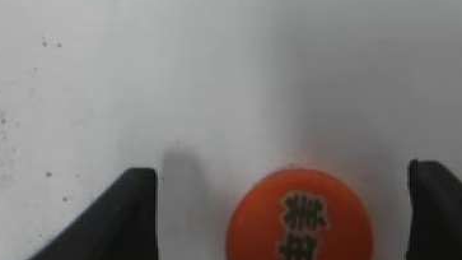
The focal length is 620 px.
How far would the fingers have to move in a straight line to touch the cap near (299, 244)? 0.3 inches
